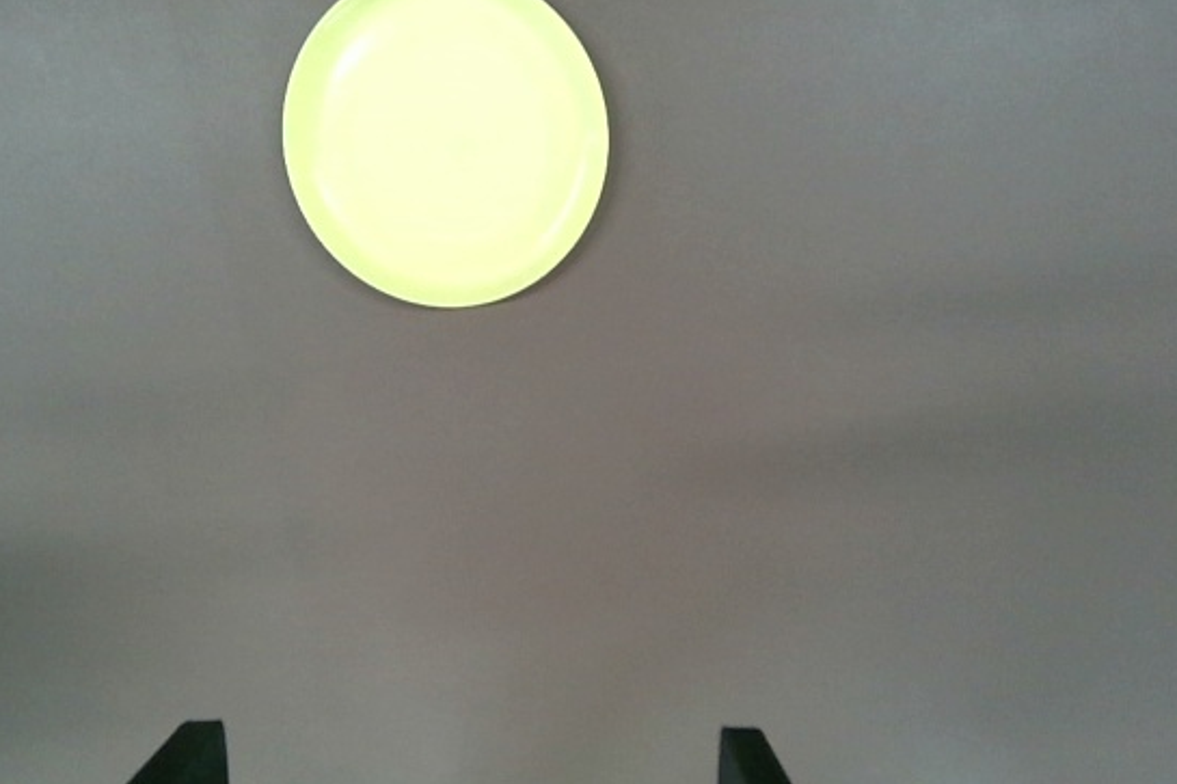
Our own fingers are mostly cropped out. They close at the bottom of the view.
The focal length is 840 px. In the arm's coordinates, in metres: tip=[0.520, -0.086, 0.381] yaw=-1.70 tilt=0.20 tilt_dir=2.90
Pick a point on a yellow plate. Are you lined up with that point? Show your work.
Yellow plate: pixel (441, 111)
Going straight down, the gripper lands at: (525, 353)
Offset right in the picture ≈ -0.045 m
Offset up in the picture ≈ 0.143 m
Picture right, in the arm's axes = (cos(yaw), sin(yaw)) = (cos(-1.70), sin(-1.70)) = (-0.129, -0.992)
Picture up, in the arm's axes = (-sin(yaw), cos(yaw)) = (0.992, -0.129)
Move = offset right × picture right + offset up × picture up = -0.045 × (-0.129, -0.992) + 0.143 × (0.992, -0.129) = (0.148, 0.026) m
New position = tip + move = (0.520, -0.086) + (0.148, 0.026) = (0.668, -0.060) m
Length of the move = √(0.148² + 0.026²) = 0.150 m
Lined up (within 0.02 m)? 0.150 ≥ 0.02, so no
